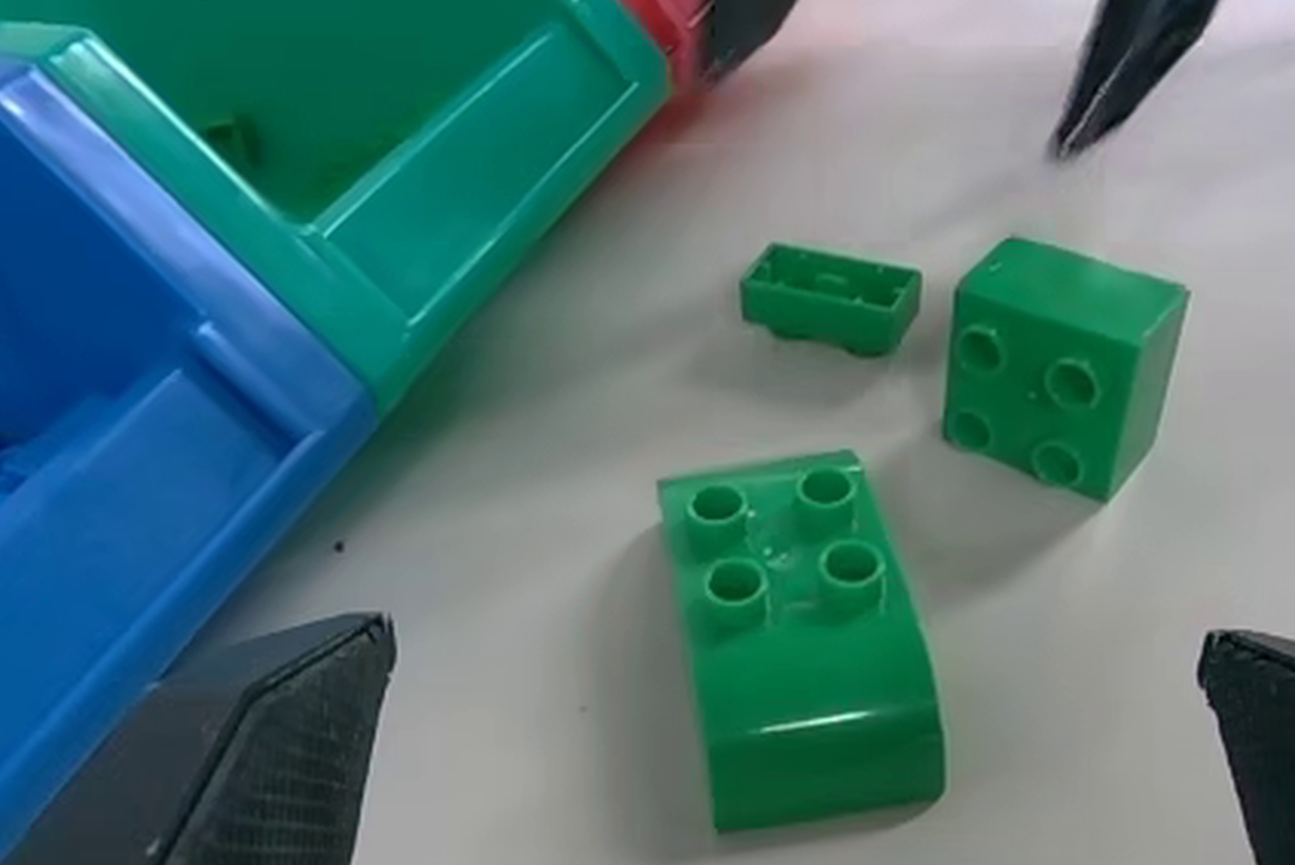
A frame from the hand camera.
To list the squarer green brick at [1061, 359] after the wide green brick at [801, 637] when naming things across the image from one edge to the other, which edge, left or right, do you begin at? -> left
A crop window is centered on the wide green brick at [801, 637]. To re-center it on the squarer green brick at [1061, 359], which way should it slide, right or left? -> right
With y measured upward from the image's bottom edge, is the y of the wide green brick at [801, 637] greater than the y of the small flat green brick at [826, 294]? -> no
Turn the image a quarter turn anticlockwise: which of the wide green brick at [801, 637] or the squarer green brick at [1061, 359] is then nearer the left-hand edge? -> the squarer green brick
